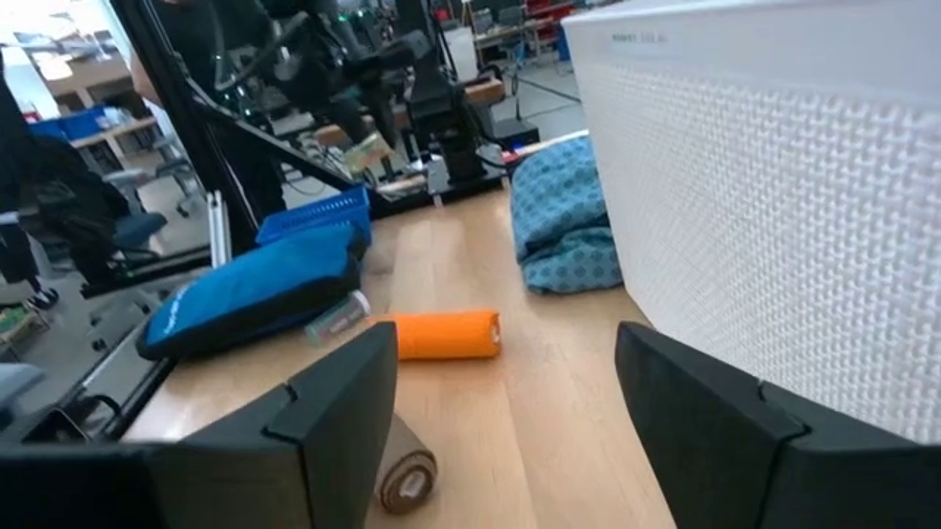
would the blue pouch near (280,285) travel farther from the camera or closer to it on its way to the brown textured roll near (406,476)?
Closer
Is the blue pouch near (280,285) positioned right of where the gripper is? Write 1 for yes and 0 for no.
0
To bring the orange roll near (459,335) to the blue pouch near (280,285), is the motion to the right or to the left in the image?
Left
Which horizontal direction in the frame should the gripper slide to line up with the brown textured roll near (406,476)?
Left
